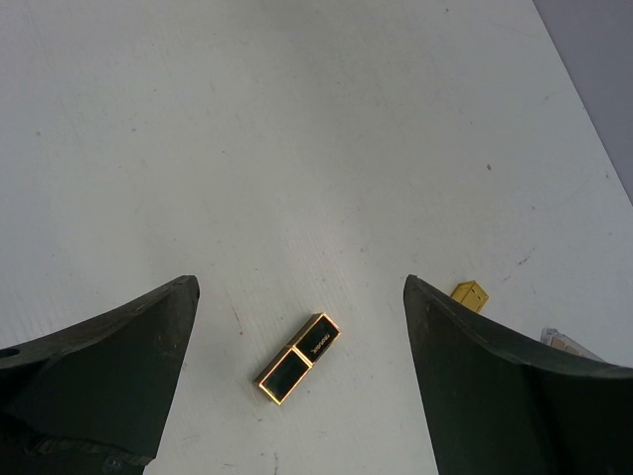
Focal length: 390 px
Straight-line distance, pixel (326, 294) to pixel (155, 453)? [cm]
23.2 cm
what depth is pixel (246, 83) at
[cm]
36.0 cm
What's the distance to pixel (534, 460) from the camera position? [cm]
6.7 cm
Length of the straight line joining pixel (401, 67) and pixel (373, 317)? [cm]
27.8 cm
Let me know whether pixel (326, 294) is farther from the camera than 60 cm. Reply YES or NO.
NO
